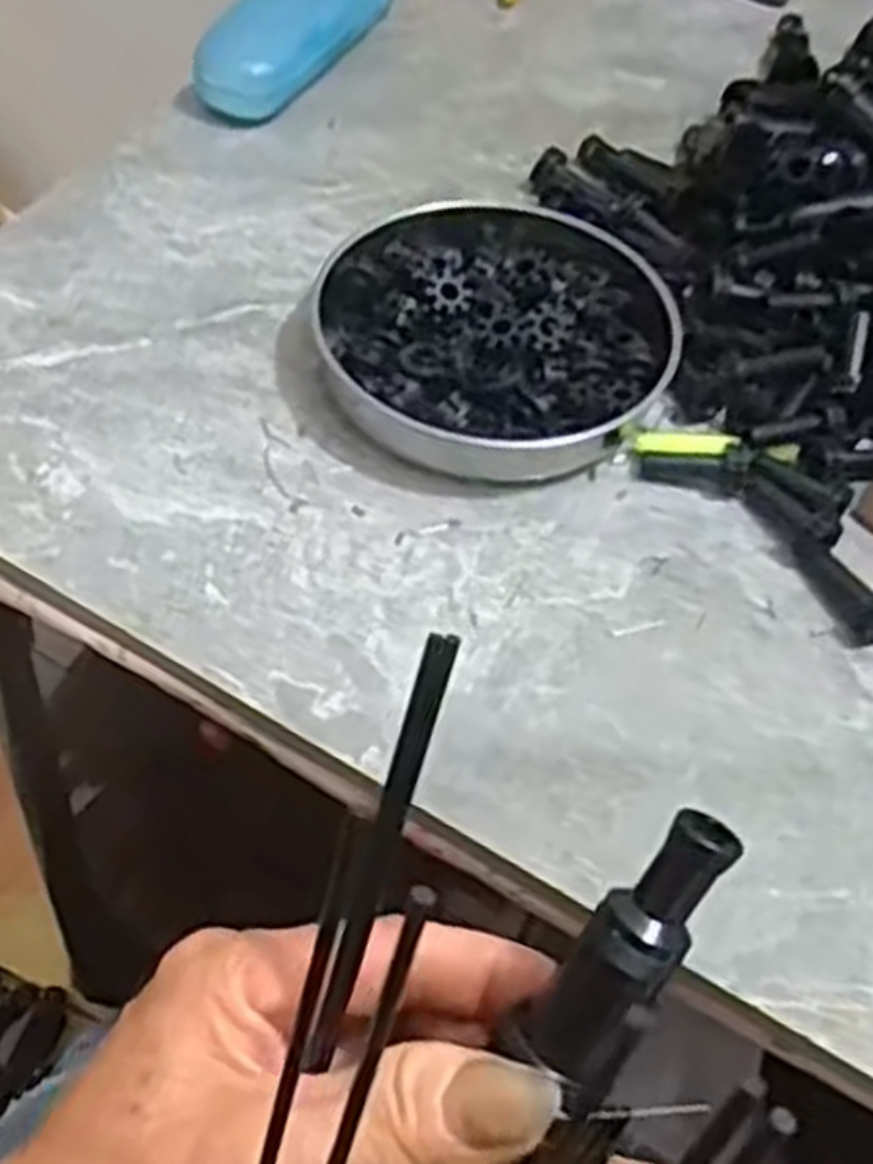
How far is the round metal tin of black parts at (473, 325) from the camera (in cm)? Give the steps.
Edges: (311, 341), (682, 341)
Real size ~ 14.7 cm
Apparent size = 682 - 311 = 371 px
Focal length ~ 1250 px
Depth = focal length * real size / apparent size = 1250 * 14.7 / 371 = 49.5 cm
